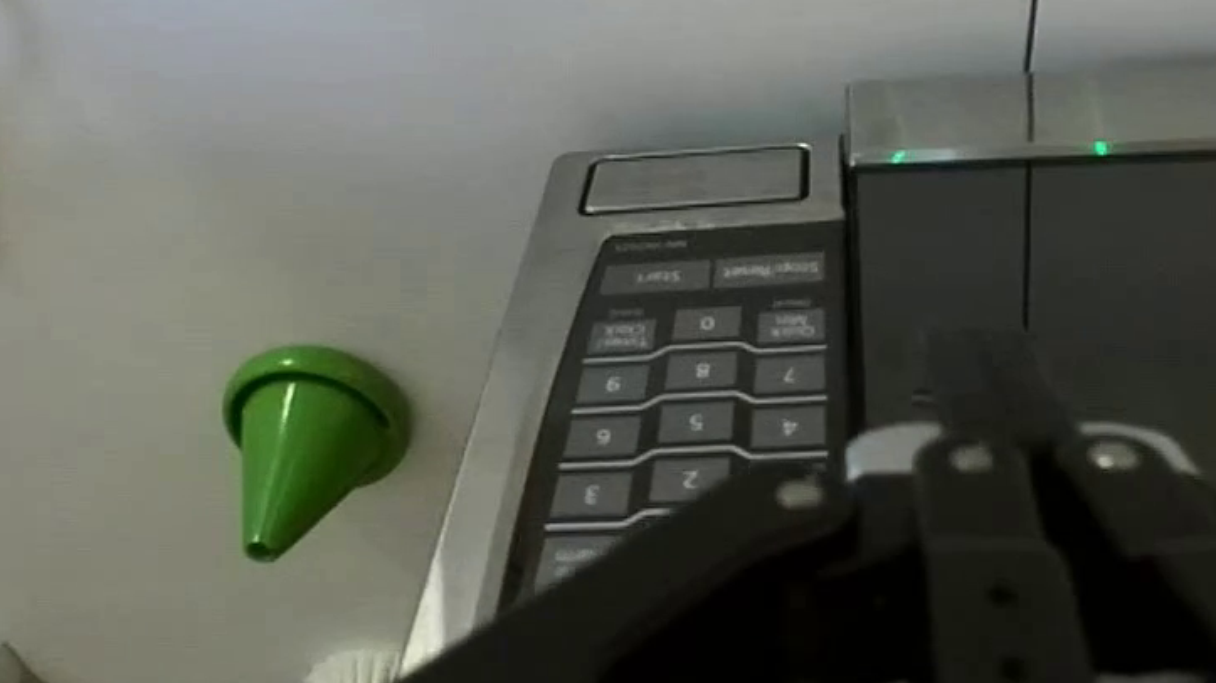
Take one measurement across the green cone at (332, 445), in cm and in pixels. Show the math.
True span ≈ 5.9 cm
Opposite edges: (243, 459), (407, 434)
Span in pixels = √((407 - 243)² + (459 - 434)²) = 166 px
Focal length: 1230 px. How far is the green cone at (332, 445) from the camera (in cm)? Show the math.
Distance from the camera = focal length × true span / span in pixels = 1230 × 5.9 / 166 = 43.7 cm
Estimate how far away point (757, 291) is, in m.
0.312
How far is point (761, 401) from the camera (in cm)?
28.3
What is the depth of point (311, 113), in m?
0.397
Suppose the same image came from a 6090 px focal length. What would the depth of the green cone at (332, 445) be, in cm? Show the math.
Distance from the camera = focal length × true span / span in pixels = 6090 × 5.9 / 166 = 216.5 cm
